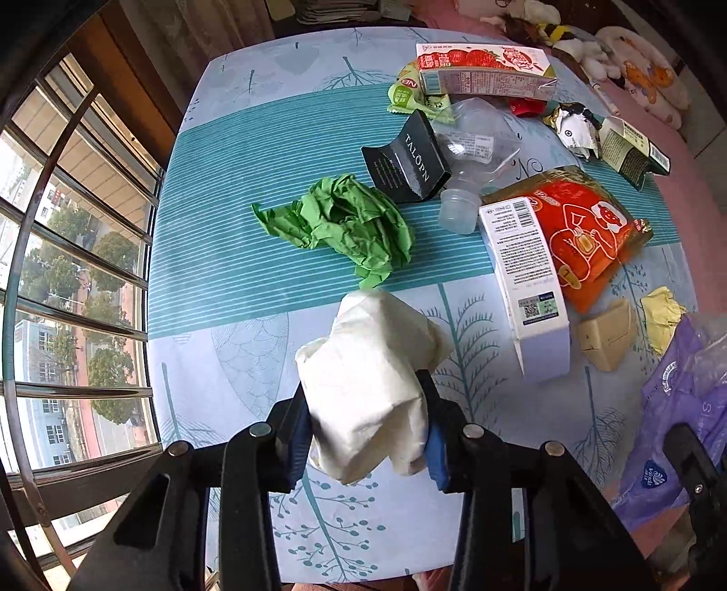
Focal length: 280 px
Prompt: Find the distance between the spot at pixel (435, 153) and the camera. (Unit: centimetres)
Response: 15.5 centimetres.

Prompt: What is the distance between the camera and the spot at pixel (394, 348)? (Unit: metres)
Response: 0.092 metres.

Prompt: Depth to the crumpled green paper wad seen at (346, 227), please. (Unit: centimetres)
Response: 14.4 centimetres.

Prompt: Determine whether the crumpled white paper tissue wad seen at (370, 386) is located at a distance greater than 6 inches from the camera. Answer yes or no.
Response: No.

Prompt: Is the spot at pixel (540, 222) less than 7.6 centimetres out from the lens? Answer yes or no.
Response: No.

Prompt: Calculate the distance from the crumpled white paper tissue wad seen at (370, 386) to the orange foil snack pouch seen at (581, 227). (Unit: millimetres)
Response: 202 millimetres.

